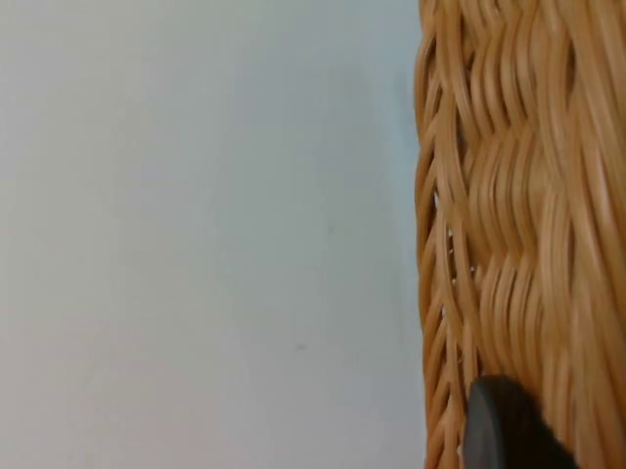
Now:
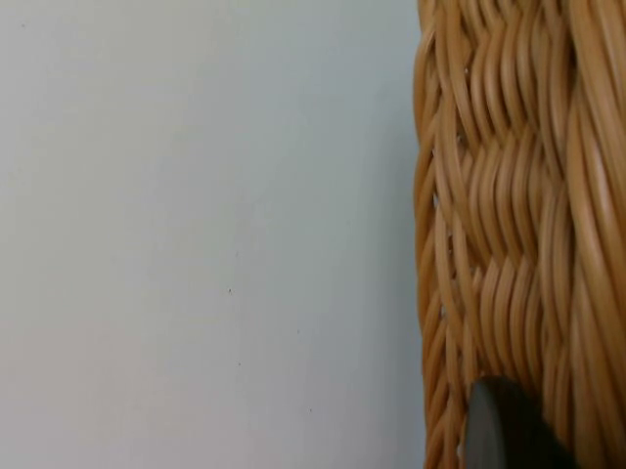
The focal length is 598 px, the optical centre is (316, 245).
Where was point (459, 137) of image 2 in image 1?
moved
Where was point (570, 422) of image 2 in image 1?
on the gripper
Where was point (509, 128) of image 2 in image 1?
moved
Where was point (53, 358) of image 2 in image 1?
out of view
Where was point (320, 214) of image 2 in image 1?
[154, 396]
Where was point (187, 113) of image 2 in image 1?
out of view
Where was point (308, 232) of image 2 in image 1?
[140, 417]
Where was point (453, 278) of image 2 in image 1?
moved
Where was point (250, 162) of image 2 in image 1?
[67, 363]
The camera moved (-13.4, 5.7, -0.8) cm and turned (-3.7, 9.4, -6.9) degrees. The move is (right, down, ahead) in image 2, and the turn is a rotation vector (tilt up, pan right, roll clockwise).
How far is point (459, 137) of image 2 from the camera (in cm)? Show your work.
Same point in image 1: it moved, so can't triangulate
Estimated depth ≈ 13.1 cm
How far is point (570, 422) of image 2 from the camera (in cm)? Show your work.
Same point in image 1: it moves with the camera, so can't triangulate
Estimated depth ≈ 9.6 cm
